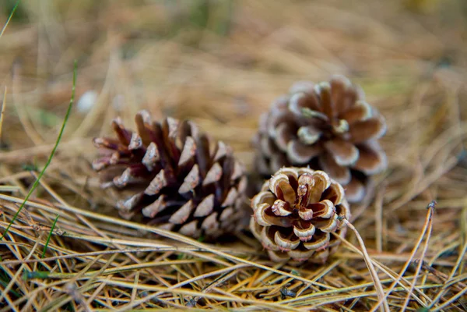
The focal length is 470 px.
What distance is there between the blade of grass near (x=49, y=236) and the elongated pine cone near (x=173, y=176)? A rough figure will do.

0.04m

real length of the elongated pine cone near (x=173, y=176)? A rough figure will do.

0.06m

How wide is the elongated pine cone near (x=173, y=176), for grasping purposes? A rough figure will do.

0.04m

